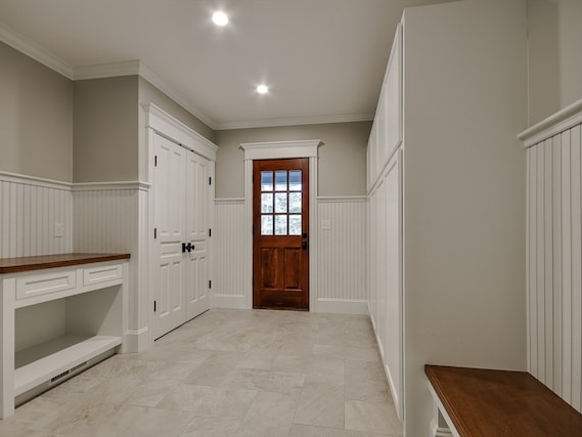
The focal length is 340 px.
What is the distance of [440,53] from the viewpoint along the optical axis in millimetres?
1686

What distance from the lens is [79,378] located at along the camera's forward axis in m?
2.45

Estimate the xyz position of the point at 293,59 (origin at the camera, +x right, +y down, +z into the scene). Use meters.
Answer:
(0.01, -1.42, 3.02)

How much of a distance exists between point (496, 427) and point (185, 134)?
369 centimetres

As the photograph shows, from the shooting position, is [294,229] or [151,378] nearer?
[151,378]

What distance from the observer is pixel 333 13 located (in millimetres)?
2387

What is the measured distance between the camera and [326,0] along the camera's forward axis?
7.37 ft

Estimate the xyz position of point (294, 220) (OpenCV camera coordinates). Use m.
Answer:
(0.04, 0.03, 4.63)

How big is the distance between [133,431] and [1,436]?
69 cm

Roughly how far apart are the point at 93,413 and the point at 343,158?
147 inches

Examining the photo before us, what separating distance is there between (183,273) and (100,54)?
2331 millimetres

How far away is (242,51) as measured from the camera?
2857 mm

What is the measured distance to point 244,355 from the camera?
2.92 metres

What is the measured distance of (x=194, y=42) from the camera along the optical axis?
2.69 m

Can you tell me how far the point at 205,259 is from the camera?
14.7 feet

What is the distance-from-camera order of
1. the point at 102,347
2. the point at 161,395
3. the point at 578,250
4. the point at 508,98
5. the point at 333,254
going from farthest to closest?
the point at 333,254 → the point at 102,347 → the point at 161,395 → the point at 508,98 → the point at 578,250

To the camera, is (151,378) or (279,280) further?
(279,280)

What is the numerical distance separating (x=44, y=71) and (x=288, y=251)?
10.7 ft

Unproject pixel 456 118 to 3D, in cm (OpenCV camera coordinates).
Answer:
(81, -49, 168)

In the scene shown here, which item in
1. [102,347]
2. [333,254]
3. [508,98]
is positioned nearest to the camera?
[508,98]

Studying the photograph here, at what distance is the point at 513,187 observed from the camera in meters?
1.64

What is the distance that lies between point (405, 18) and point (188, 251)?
3.21 metres

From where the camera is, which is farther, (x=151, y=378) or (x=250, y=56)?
(x=250, y=56)
